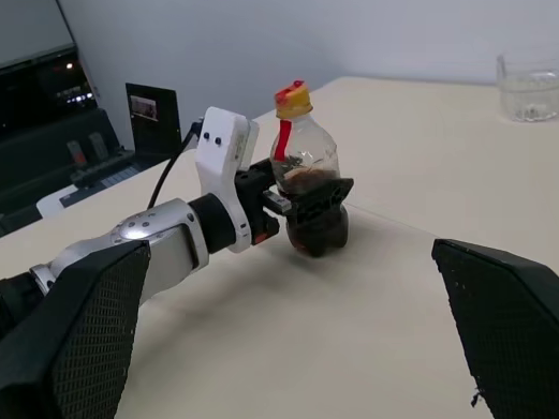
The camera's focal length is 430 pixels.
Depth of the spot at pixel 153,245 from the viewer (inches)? 11.5in
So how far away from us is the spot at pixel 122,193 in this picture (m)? 0.635m
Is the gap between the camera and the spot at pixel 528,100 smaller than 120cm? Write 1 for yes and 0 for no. 1
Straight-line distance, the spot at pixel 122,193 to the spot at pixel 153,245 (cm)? 37.8cm
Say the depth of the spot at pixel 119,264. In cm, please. 8.0cm
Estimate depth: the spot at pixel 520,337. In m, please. 0.074m
